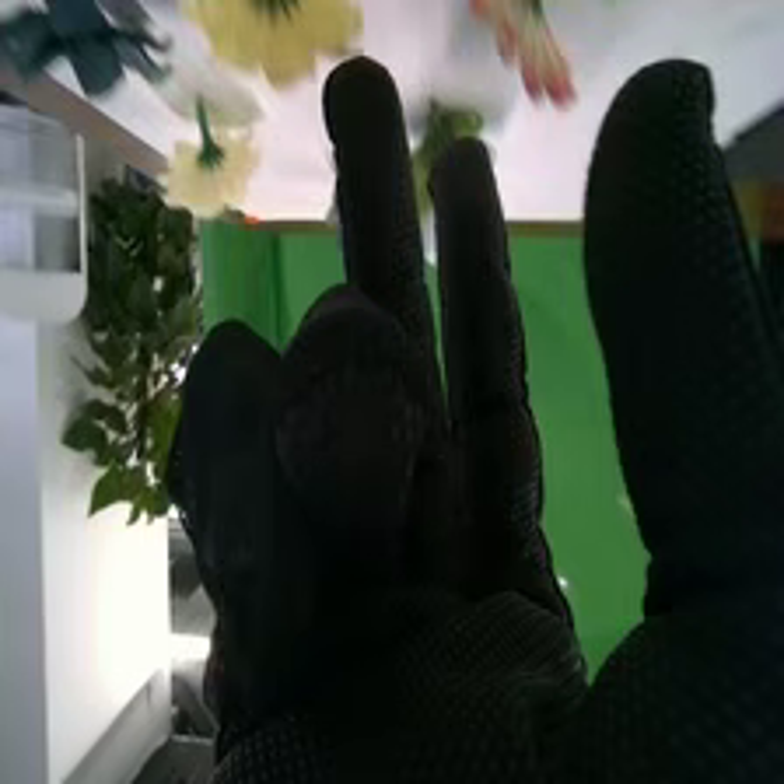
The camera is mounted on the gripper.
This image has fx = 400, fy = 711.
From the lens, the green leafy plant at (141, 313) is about 8.4ft away.
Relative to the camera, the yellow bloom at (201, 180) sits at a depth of 0.6ft.
